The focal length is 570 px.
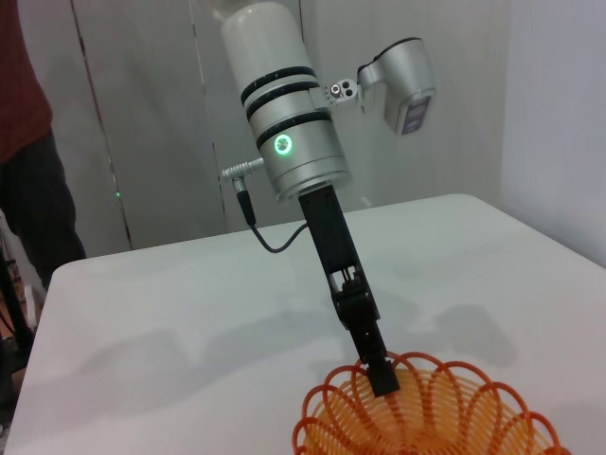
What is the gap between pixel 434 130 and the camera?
1.053m

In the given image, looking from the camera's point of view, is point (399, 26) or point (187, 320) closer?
point (187, 320)

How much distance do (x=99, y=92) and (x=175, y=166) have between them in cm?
32.6

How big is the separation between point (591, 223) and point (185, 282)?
49.1 cm

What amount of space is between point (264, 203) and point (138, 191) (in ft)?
1.414

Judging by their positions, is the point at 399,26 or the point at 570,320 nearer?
the point at 570,320

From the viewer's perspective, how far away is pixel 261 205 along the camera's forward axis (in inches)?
80.42

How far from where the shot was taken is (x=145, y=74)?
1800 mm

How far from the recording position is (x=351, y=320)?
35.2 centimetres

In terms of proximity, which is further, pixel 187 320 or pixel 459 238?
pixel 459 238

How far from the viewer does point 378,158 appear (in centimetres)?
134.9

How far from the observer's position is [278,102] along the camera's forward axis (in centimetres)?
34.8

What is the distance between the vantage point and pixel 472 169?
94.5 cm

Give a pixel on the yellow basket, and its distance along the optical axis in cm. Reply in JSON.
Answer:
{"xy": [425, 417], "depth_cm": 39.1}

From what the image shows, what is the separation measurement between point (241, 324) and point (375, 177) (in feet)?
2.850

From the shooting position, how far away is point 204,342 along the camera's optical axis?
1.844ft

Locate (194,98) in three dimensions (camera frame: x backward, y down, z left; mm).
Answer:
(-1863, -425, 372)

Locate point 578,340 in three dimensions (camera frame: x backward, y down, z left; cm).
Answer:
(-53.5, 10.3, -24.8)
